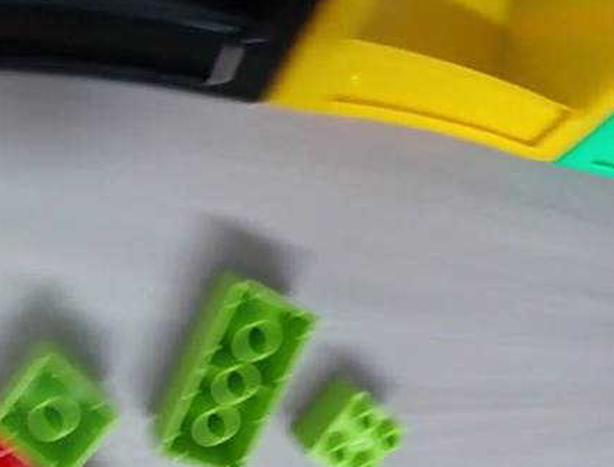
Is the desk located at x=506, y=293 in front of the long green brick located at x=234, y=372, as seen from the camera? Return a boolean.
False

What's the camera's distance to the surface at x=204, y=337? No need to be exact.
Close to 19 cm.

Work out how much farther the surface at x=519, y=200 lies from the camera than the surface at x=120, y=409 does. No need to be exact.
Looks like 7 cm.

How far does the surface at x=60, y=284 lie from the point of view of this shot? No need to be exact.
The depth is 18 cm.

Check which of the surface at x=471, y=63 and the surface at x=227, y=332 is farther from the camera.
That's the surface at x=471, y=63.

Find the depth of the surface at x=507, y=119. No need to be exact.
It's about 20 cm away.

Find the real distance, not the image one, between the long green brick located at x=234, y=372 and the surface at x=471, y=63. No need to be exact.
Estimated: 15 cm.

